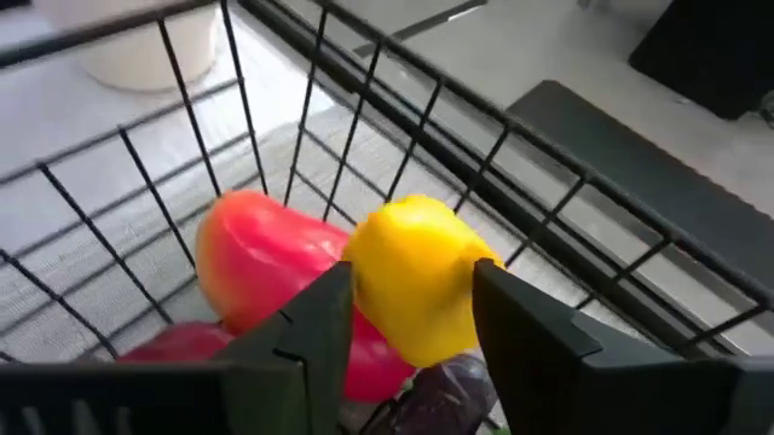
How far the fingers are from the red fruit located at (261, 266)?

6.8 centimetres

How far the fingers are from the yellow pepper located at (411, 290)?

0.4 centimetres

